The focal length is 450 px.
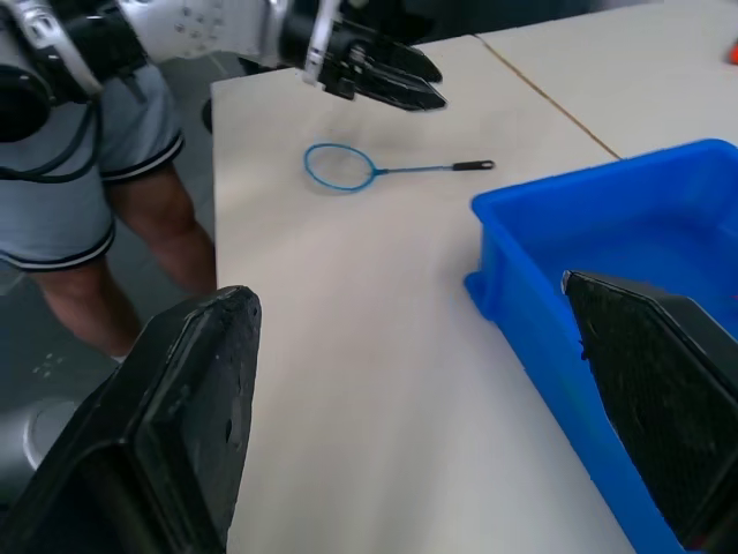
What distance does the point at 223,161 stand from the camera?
18.86 inches

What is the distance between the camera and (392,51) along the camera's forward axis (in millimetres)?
344

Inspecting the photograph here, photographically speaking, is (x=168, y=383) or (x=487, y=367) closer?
(x=168, y=383)

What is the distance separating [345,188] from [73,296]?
592 millimetres

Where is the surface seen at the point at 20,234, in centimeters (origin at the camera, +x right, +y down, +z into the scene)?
(-45.6, -4.9, 58.6)

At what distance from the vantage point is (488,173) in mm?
432

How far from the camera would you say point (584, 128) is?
0.480 m

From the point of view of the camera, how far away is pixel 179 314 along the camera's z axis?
0.240ft

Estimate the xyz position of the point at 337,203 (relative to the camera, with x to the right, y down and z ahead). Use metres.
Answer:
(-0.030, -0.065, 0.425)

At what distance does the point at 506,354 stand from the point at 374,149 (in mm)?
260

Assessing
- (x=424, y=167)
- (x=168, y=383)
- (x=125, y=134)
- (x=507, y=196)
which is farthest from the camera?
(x=125, y=134)

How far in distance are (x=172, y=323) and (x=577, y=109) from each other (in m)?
0.539

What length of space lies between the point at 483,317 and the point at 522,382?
2.18 inches

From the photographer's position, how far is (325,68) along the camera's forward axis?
332 millimetres

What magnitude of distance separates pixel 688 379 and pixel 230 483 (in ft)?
0.228

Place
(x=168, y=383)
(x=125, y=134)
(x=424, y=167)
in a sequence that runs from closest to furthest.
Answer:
1. (x=168, y=383)
2. (x=424, y=167)
3. (x=125, y=134)

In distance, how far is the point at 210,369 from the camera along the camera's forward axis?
0.212ft

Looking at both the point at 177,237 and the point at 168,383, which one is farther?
the point at 177,237

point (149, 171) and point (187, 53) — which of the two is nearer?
point (187, 53)

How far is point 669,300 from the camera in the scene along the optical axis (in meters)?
0.072

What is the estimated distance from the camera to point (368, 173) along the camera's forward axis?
17.40 inches

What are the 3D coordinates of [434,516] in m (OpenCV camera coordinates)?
(0.035, 0.132, 0.243)

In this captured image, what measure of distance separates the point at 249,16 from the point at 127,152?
43.7 cm
